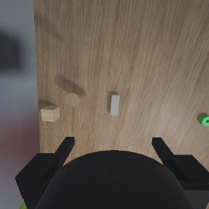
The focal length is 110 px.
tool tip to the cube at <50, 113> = 31.4 cm
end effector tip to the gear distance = 41.3 cm
